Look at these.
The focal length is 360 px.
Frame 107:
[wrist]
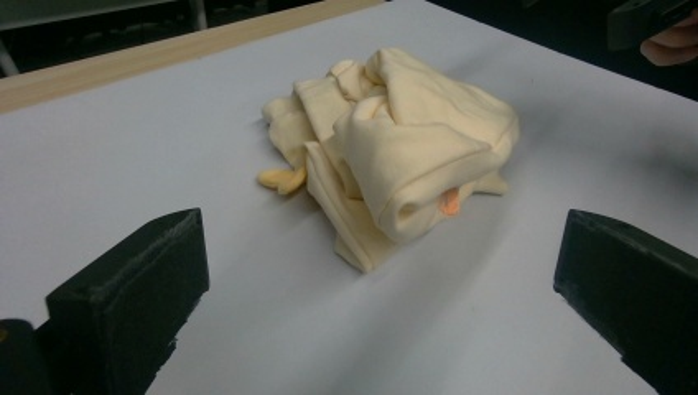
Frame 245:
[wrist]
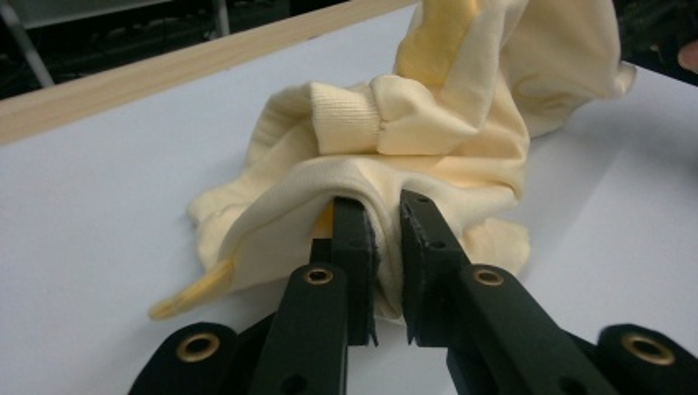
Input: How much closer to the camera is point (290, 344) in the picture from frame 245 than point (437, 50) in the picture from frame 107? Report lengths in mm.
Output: 386 millimetres
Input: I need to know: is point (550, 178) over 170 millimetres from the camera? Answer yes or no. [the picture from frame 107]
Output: Yes
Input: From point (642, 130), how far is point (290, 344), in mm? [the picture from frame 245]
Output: 416 millimetres
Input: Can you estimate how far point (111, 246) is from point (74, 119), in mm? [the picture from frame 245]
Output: 165 millimetres
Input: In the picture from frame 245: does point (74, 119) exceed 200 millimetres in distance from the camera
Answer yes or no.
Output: Yes
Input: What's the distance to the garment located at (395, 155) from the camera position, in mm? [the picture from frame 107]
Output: 157 millimetres
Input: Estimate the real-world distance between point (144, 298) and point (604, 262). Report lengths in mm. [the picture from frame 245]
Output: 274 millimetres
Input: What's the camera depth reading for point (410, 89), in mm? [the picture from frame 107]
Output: 202 millimetres
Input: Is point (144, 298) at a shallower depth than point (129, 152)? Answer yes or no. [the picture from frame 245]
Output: Yes
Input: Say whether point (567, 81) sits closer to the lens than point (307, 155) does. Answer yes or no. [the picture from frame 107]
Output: No
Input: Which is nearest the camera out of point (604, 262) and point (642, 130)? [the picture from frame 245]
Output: Point (604, 262)
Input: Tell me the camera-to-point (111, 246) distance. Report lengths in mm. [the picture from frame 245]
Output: 199 millimetres
